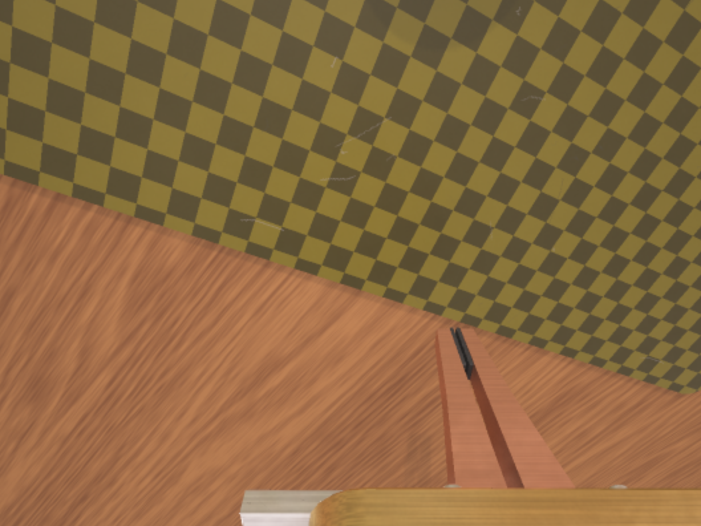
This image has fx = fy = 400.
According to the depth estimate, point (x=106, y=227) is 15 centimeters from the camera.
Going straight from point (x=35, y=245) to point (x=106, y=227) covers 3 centimeters.
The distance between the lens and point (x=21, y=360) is 17 centimeters.
